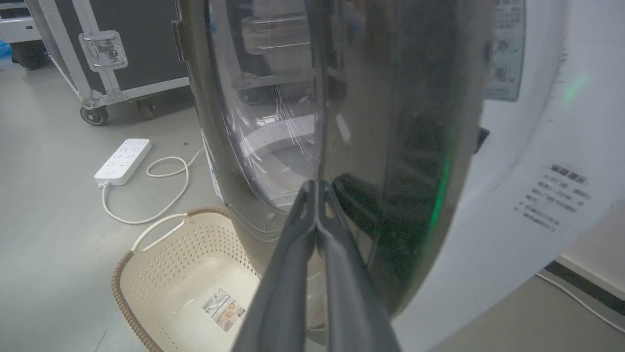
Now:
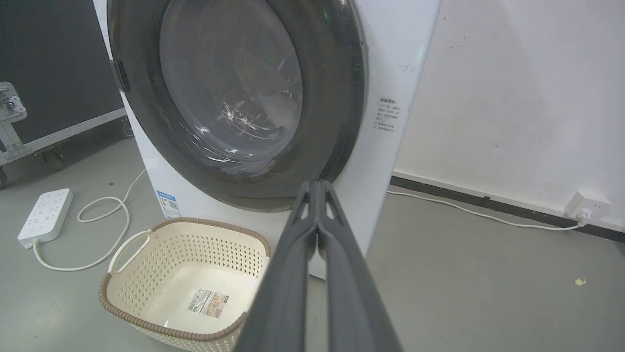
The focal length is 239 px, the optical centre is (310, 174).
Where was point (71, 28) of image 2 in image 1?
out of view
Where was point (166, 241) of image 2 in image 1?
[201, 227]
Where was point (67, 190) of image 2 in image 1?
[147, 141]
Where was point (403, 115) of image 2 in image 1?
[594, 212]
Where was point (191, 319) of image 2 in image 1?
[201, 321]
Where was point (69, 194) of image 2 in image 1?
[148, 145]
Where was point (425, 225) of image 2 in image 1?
[516, 307]
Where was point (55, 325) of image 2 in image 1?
[91, 273]
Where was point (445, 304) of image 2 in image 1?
out of view
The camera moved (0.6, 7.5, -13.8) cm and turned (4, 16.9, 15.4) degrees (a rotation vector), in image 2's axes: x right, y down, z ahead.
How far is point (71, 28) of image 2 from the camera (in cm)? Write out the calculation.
Match in image 1: out of view, so can't triangulate
Estimated depth ≈ 83.0 cm
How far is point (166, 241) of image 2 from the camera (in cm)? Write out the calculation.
Match in image 1: (201, 227)
Lens distortion: small
Corrected for the turn = (201, 227) rotated by (-4, -16.9, -15.4) degrees = (123, 302)
Shift in y = 302 − 241 = 61 px
Pixels from centre = 302 − 174 = 128 px
Depth = (focal length × move down − pixels from centre × move ahead) ÷ shift = (239 × 7.5 − 128 × (-13.8)) ÷ 61 = (1792.5 − (-1766.4)) ÷ 61 = 3558.9 ÷ 61 = 58.3 cm
